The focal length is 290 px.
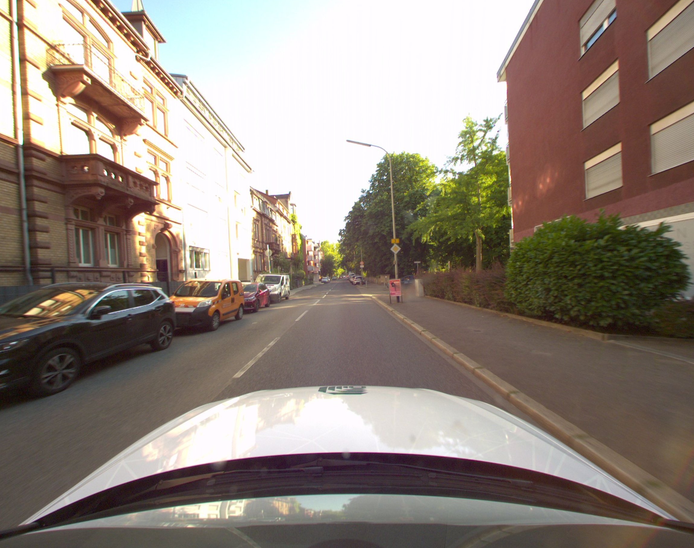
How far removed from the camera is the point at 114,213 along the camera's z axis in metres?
12.4

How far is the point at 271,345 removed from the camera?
21.7ft

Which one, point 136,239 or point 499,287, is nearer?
point 499,287

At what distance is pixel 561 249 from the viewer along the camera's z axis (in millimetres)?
6705

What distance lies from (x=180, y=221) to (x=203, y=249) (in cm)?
328

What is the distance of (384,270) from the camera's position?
4922 centimetres

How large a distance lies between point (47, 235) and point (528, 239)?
1515 cm

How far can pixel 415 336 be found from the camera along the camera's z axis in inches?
295

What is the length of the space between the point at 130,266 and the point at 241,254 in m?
15.4

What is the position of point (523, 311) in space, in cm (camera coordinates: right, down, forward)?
(529, 113, 895)

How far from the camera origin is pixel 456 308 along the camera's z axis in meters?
11.5

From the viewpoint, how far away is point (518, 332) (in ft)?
22.5

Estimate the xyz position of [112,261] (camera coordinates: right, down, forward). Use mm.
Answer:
(-10442, -552, 12676)

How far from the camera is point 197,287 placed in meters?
10.6

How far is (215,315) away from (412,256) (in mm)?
34915

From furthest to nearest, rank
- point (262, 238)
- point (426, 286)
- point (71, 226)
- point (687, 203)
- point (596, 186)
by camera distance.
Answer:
point (262, 238) → point (426, 286) → point (596, 186) → point (71, 226) → point (687, 203)

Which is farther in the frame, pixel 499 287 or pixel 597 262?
pixel 499 287

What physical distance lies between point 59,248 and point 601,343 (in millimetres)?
15403

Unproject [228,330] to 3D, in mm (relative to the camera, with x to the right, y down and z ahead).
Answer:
(-3836, 1804, 9299)

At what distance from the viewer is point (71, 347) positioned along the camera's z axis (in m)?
4.56

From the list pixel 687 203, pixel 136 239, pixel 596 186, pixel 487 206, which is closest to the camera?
pixel 687 203

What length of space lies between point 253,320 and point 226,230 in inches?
637

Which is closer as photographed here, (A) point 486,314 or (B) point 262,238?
(A) point 486,314
